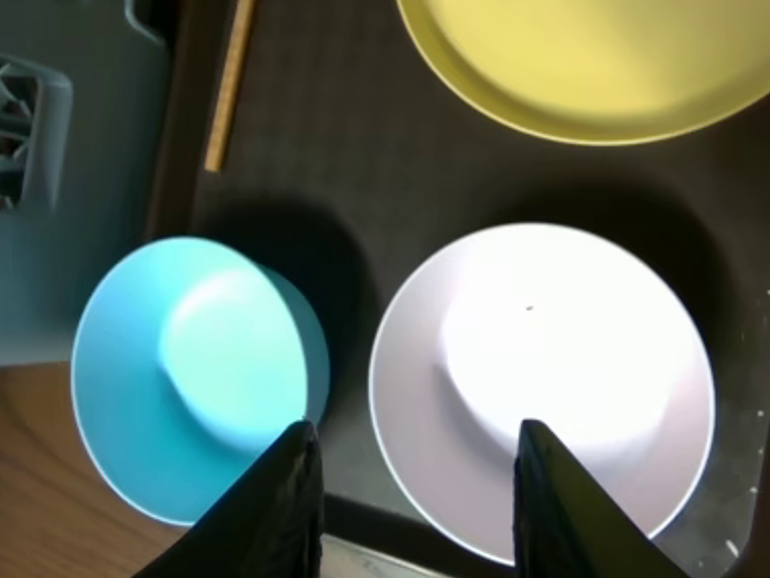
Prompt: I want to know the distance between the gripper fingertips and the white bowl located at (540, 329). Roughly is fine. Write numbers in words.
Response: nineteen centimetres

